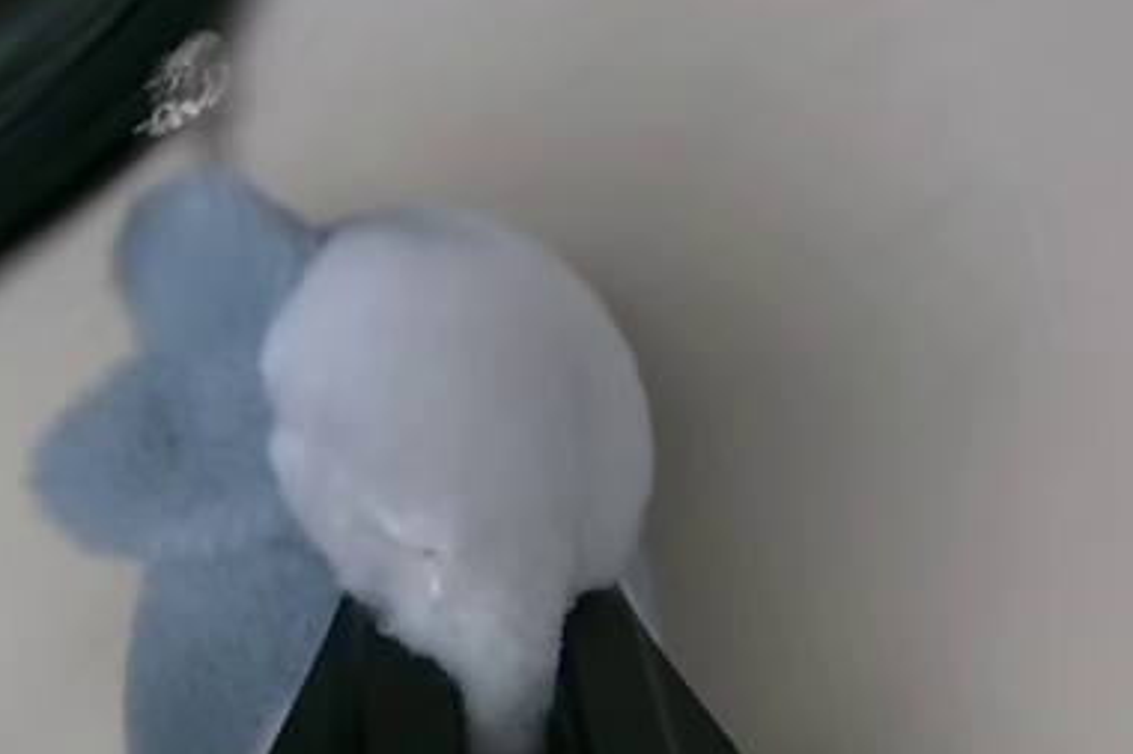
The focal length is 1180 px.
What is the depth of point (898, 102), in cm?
19.1
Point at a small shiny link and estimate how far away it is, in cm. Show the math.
Position in the image: (186, 78)
Opposite edges: (138, 135), (225, 49)
Size in pixels = sqrt((225 - 138)**2 + (135 - 49)**2) = 122 px
Actual size ~ 1.9 cm
Depth = focal length * actual size / size in pixels = 1180 * 1.9 / 122 = 18.4 cm
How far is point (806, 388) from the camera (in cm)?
19.3
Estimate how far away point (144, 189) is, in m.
0.182
